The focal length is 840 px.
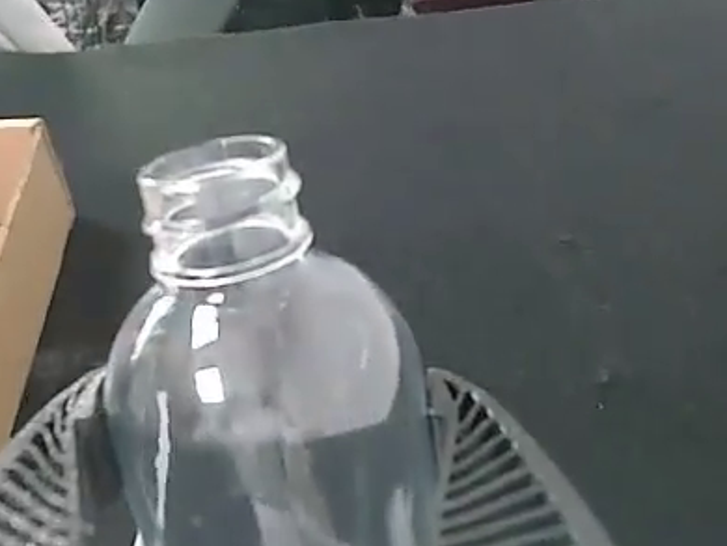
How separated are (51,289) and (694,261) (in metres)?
0.222

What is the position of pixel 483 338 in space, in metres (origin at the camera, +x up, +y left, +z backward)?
(-0.021, -0.038, -0.277)

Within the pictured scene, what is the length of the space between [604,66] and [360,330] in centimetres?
28.9

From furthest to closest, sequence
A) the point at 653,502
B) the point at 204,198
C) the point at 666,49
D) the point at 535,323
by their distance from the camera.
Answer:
1. the point at 666,49
2. the point at 535,323
3. the point at 653,502
4. the point at 204,198

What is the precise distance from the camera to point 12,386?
265 millimetres

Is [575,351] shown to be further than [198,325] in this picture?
Yes

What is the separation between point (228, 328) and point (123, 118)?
0.952ft

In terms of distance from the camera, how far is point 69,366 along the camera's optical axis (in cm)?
28.1

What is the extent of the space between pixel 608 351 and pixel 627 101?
0.411 ft

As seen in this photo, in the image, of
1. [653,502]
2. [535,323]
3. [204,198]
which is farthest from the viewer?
[535,323]

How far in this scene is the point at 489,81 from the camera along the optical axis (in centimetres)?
36.6

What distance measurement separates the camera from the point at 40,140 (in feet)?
0.976

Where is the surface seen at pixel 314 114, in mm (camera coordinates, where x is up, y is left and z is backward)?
(68, 21, -362)

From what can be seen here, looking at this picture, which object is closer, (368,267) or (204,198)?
(204,198)

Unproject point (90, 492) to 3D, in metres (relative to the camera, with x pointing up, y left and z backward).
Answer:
(-0.028, 0.035, -0.108)

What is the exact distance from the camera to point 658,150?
1.078 ft

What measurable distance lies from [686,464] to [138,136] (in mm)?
247

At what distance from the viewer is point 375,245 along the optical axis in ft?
1.010

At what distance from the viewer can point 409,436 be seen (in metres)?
0.113

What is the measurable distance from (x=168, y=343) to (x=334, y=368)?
0.022m

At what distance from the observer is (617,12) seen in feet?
1.286

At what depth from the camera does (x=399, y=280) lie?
0.296 meters

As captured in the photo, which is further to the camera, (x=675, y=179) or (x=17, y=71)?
(x=17, y=71)
